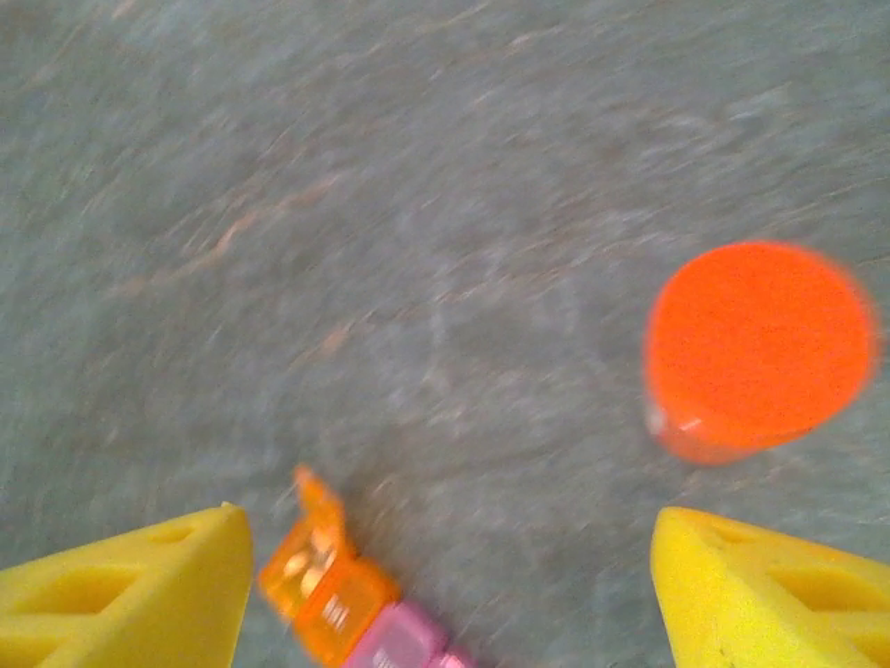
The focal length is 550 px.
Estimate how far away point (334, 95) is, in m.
0.359
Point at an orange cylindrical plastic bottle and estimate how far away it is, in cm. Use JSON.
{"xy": [758, 351], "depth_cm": 13.6}
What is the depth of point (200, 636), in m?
0.075
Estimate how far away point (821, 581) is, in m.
0.071
